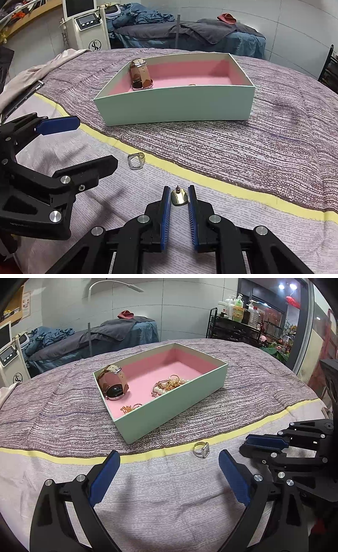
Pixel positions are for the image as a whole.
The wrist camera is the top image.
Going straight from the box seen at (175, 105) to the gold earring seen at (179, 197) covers 104 millimetres.
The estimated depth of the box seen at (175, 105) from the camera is 177 millimetres.
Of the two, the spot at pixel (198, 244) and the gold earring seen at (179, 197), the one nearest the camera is the spot at pixel (198, 244).
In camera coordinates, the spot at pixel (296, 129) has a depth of 153 millimetres.
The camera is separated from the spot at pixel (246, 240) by 56 millimetres.
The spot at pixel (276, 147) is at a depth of 142 millimetres.
